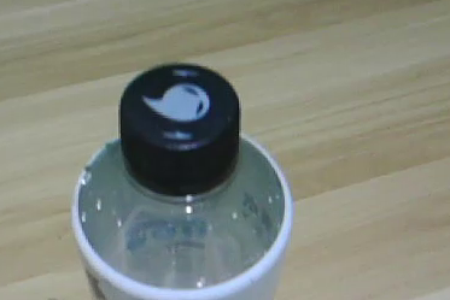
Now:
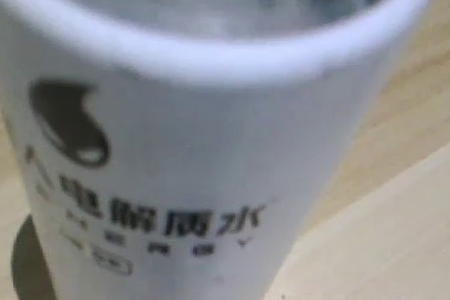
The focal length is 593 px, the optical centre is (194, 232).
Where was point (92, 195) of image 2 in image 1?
moved
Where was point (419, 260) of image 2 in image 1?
out of view
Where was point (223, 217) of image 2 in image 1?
moved
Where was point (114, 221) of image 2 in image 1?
moved
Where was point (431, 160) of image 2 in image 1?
out of view
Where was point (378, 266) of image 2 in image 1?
out of view
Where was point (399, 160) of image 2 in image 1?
out of view
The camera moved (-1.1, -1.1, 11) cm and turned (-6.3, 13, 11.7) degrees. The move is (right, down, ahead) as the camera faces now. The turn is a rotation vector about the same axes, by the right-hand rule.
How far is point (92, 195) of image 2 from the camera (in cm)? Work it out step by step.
Match in image 1: it moved, so can't triangulate
Estimated depth: about 8.9 cm
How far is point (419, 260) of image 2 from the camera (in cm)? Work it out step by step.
Match in image 1: out of view, so can't triangulate
Estimated depth: about 23.0 cm
